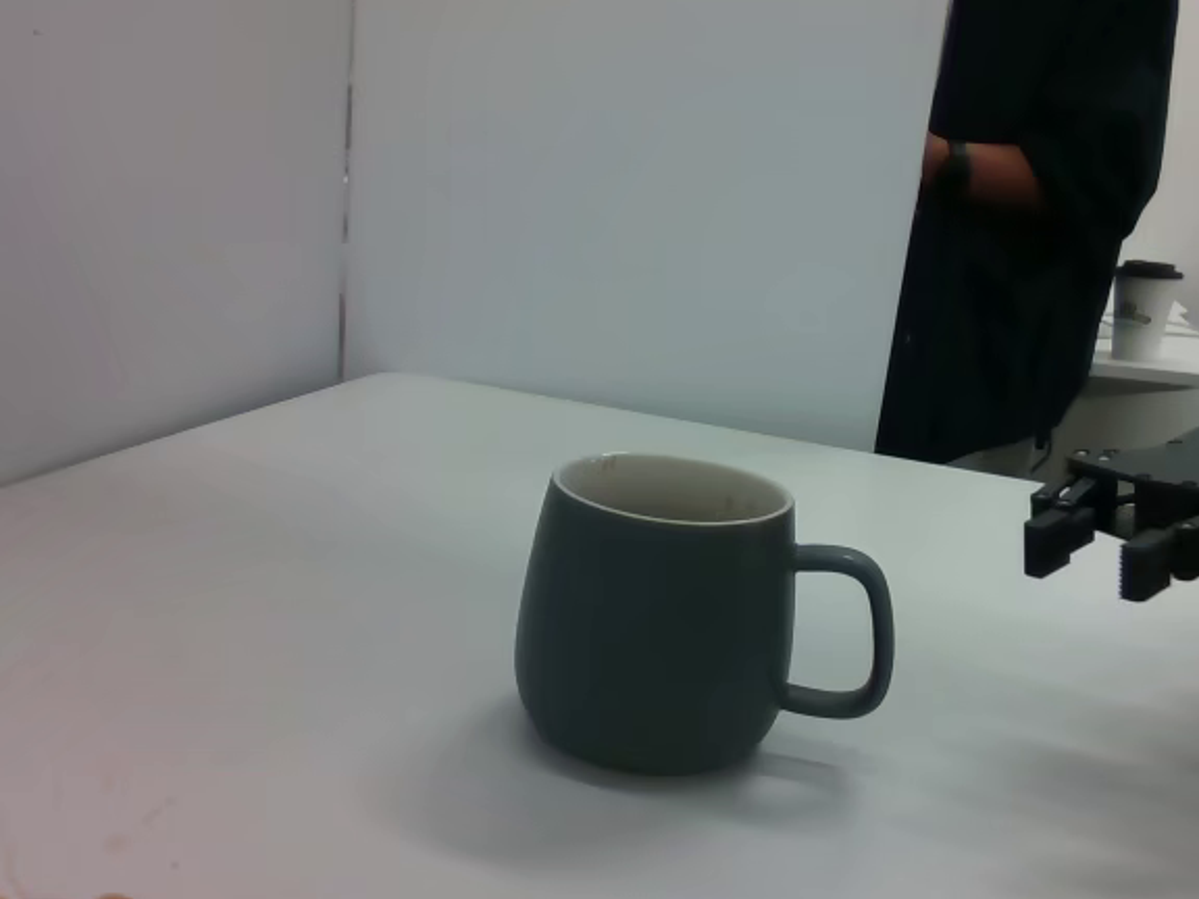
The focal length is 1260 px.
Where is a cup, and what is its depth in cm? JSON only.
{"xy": [656, 612], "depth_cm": 39.2}
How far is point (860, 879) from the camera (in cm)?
36.7
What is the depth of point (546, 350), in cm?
92.9
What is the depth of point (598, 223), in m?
0.889
